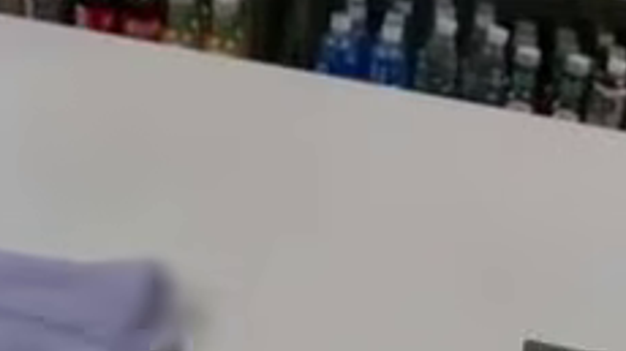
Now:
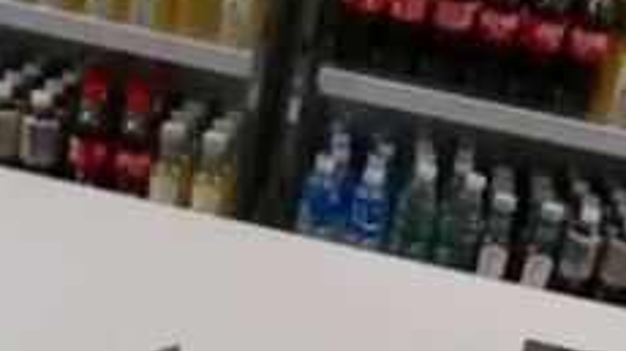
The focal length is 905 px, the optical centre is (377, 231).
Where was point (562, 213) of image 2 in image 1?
[587, 66]
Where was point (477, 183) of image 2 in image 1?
[499, 37]
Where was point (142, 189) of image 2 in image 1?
hidden
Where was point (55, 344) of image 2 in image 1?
[72, 187]
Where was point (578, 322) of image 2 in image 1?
[618, 155]
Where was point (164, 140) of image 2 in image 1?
[173, 5]
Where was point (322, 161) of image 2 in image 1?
[338, 21]
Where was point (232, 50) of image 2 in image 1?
out of view
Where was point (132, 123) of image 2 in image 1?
out of view
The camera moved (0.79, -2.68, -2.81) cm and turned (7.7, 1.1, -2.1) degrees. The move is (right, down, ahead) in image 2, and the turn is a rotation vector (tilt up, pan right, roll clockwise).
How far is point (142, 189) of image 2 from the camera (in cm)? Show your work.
Same point in image 1: hidden, so can't triangulate
Depth by eye ≈ 150.3 cm
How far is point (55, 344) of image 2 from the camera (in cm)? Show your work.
Same point in image 1: (72, 187)
Lens distortion: small
With the camera's turn undone = (72, 187) rotated by (-7.7, -1.1, 2.1) degrees = (52, 297)
Shift in y = 297 - 344 = -47 px
Pixels from centre = 297 - 231 = 66 px
Depth = (focal length * move down - pixels from centre * move ahead) / shift = (905 * (-2.68) - 66 * (-2.81)) / (-47) = (-2425.4 - (-185.46)) / (-47) = -2239.94 / (-47) = 47.7 cm
